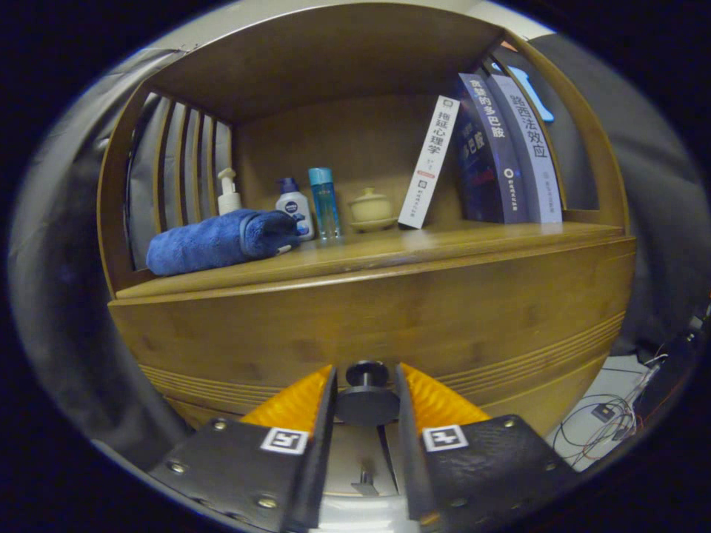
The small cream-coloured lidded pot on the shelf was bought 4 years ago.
**Guess how far the white book near (429, 163) is from the lens. No need to be exact.**
Roughly 29cm

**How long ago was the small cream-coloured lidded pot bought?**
The small lidded pot was bought 4 years ago.

**How far into the scene is the rolled blue towel near (218, 240), counting from the camera? No need to be exact.**
Roughly 21cm

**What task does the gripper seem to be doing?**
It seems to be reaching for the knob on the wooden cabinet, probably to pull it open.

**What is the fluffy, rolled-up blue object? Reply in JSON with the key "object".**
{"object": "towel"}

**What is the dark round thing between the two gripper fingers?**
It is a dark round knob on the front of the wooden cabinet.

**Guess how far the dark round knob near (366, 396) is from the lens. No need to be exact.**
Roughly 11cm

